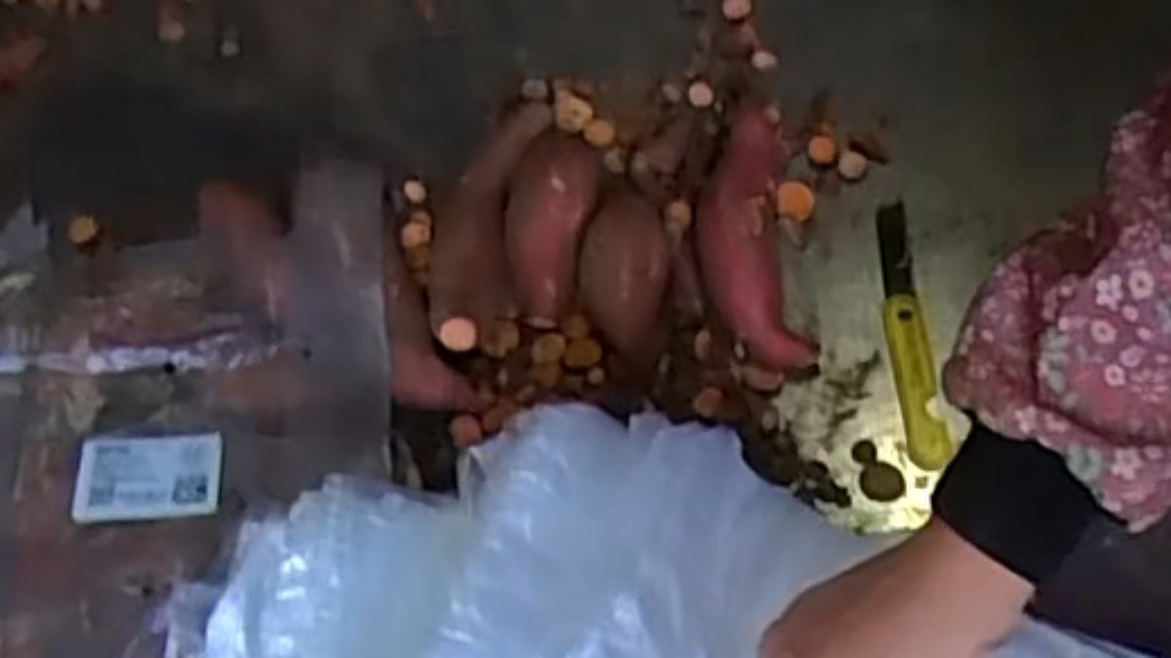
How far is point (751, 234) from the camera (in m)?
0.626
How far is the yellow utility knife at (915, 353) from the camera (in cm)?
64.0
